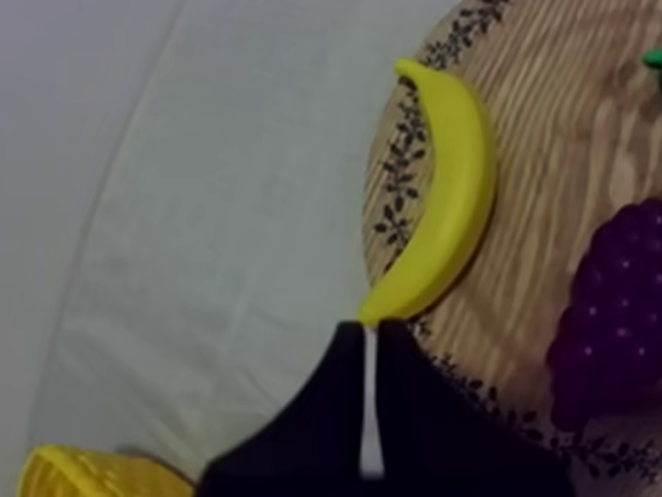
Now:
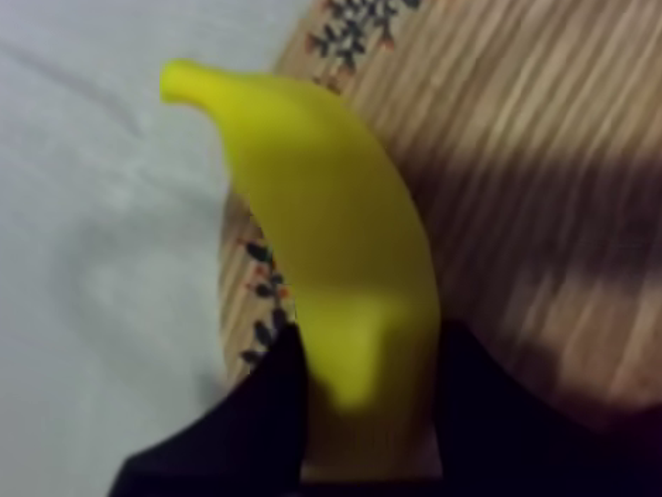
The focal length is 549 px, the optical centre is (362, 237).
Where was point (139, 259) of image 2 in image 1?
[307, 195]
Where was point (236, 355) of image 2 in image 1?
[372, 228]
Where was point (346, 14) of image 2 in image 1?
[435, 54]
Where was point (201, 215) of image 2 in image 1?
[351, 164]
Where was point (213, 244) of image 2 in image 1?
[358, 179]
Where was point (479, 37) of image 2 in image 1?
[499, 60]
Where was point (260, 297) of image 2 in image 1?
[389, 191]
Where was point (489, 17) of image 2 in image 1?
[503, 51]
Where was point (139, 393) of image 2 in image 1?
[294, 284]
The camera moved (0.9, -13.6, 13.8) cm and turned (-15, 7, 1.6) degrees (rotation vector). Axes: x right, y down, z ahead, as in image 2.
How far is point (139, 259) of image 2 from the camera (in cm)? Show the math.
Match in image 1: (307, 195)
Lens distortion: too large to triangulate
Estimated depth ≈ 22.1 cm
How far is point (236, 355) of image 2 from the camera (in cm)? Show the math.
Match in image 1: (372, 228)
Lens distortion: small
With the camera's turn undone = (372, 228) rotated by (15, -7, -1.6) degrees = (301, 80)
Disparity in y = 80 - 355 = -275 px
Pixels from centre = 80 - 237 = -157 px
Depth = (focal length * move down - pixels from centre * move ahead) / disparity = (549 * (-13.6) - (-157) * 13.8) / (-275) = (-7466.4 - (-2166.6)) / (-275) = -5299.8 / (-275) = 19.3 cm
